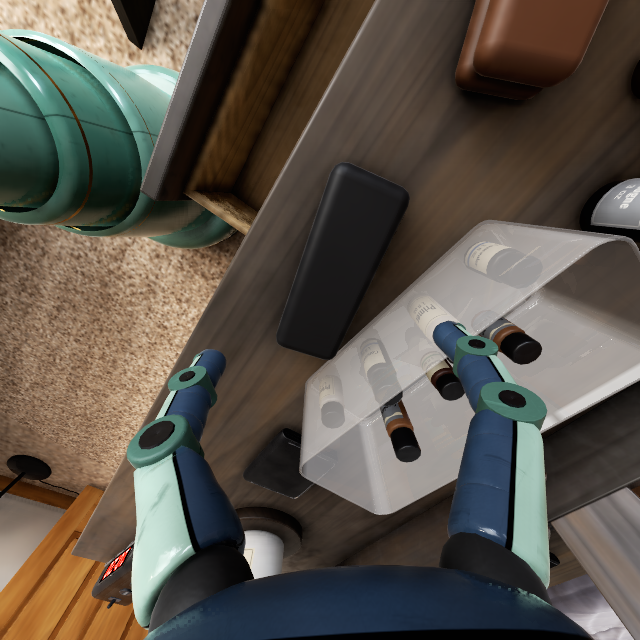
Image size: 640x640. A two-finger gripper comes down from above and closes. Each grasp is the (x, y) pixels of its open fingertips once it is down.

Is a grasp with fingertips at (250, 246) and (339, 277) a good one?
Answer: No

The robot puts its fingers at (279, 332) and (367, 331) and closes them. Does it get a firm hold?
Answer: No

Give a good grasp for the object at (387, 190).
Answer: [[288, 253], [373, 284]]

